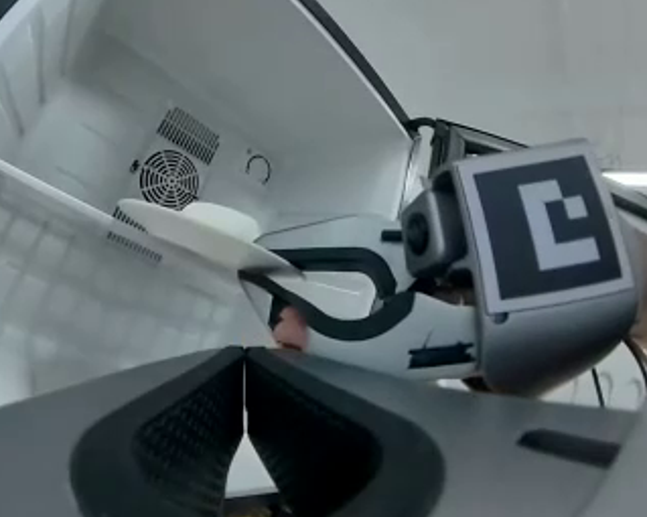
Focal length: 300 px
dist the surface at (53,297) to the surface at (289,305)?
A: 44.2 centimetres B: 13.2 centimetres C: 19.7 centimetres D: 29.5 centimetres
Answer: D
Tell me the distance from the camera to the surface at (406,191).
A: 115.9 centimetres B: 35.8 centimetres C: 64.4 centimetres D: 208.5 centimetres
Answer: B
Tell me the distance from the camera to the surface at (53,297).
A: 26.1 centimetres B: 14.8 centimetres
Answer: A
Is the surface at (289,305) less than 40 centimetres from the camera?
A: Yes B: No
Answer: A
